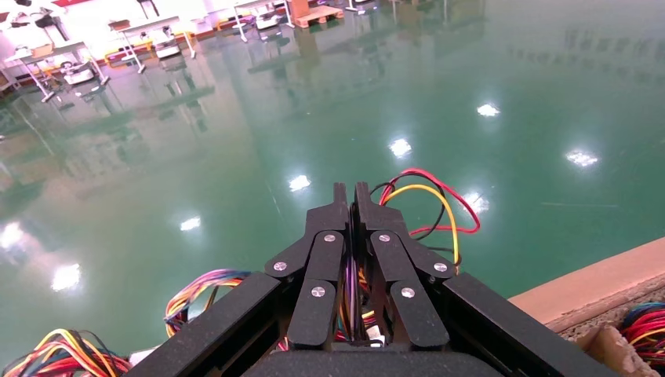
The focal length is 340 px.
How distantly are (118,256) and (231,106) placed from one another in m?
2.123

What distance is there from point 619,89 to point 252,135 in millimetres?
2960

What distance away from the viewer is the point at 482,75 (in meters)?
3.194

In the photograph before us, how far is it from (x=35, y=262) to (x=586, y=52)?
15.705 feet

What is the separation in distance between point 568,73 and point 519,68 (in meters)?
0.409

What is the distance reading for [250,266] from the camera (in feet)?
6.460

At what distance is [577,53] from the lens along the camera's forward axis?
10.377 feet

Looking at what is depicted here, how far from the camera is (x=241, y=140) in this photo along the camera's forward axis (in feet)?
10.085

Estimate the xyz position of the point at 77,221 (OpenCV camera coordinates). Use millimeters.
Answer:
(-1890, 217, 2504)

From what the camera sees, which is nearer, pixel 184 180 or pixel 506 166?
pixel 506 166

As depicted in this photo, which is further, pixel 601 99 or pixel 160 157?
pixel 160 157

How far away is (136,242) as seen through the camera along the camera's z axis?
7.354 feet

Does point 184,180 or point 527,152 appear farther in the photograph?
point 184,180

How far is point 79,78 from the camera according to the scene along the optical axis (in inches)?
230.81

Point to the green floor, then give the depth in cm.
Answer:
(234, 157), 287.2 cm

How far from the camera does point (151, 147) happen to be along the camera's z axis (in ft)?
10.671

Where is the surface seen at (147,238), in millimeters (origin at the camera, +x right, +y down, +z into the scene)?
(-1224, 304, 2251)

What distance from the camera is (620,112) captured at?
229.8 centimetres
